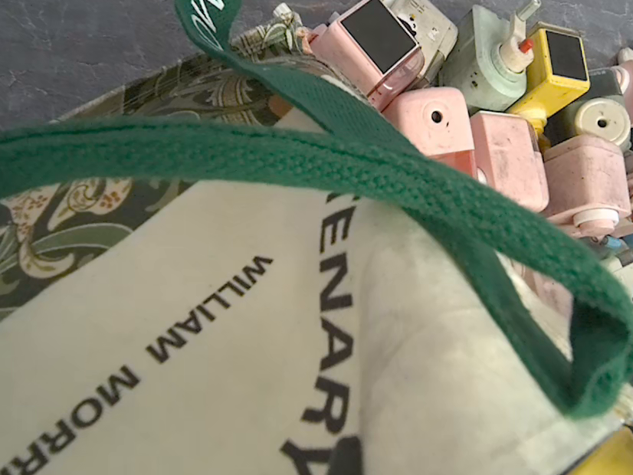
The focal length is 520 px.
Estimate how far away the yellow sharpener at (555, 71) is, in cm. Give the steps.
Physical size ≈ 8.6 cm
Endpoints: (539, 132), (567, 31)
Size in the image = √((567 - 539)² + (132 - 31)²) = 105 px
Distance = focal length · physical size / size in the image = 520 · 8.6 / 105 = 42.6 cm
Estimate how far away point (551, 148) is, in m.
0.448
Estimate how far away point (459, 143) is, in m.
0.343
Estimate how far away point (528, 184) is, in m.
0.390
